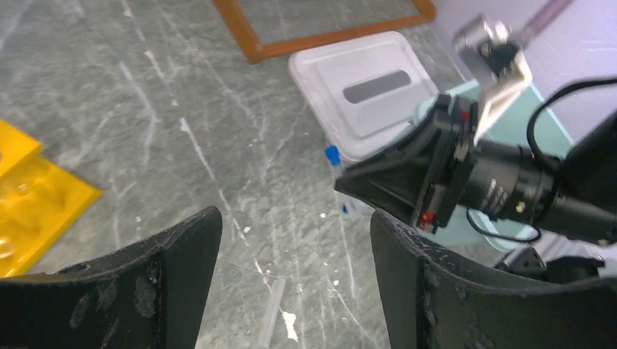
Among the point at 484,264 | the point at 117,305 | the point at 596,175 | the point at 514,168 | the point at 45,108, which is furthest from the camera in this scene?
the point at 484,264

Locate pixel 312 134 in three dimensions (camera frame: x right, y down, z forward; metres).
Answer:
(0.008, -0.067, 0.499)

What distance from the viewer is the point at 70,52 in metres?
0.40

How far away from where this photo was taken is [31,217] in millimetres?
317

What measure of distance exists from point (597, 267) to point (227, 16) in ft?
2.15

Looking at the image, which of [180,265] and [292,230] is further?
[292,230]

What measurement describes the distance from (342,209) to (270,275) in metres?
0.15

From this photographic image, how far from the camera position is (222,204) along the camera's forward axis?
0.41 metres

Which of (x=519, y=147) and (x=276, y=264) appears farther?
(x=276, y=264)

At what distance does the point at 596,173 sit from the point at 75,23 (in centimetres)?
57.1

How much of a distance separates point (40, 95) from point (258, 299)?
1.179 ft

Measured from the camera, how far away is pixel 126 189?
372 millimetres

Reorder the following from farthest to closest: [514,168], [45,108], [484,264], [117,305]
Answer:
[484,264] > [45,108] > [514,168] > [117,305]

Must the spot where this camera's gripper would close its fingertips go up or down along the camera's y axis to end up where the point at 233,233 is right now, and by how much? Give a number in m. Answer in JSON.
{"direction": "down", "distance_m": 0.055}

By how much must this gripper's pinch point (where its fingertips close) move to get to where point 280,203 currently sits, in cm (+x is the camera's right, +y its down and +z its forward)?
(-3.2, 2.1, 29.0)

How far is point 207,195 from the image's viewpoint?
0.41 metres

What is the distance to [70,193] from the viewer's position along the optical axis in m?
0.34

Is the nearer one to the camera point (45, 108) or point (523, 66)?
point (523, 66)

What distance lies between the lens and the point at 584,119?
605 mm

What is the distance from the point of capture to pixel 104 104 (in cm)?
39.5

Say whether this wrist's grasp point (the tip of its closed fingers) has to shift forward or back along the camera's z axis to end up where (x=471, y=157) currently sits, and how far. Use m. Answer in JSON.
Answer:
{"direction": "forward", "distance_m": 0.056}

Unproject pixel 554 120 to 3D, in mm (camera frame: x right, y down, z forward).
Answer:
(407, -93, 511)

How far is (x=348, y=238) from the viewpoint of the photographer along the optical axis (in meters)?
0.46

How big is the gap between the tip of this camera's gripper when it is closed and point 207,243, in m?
0.04

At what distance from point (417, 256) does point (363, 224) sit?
1.302 feet

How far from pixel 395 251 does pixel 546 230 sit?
190 mm

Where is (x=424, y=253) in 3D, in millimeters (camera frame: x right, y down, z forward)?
(34, 22, 91)
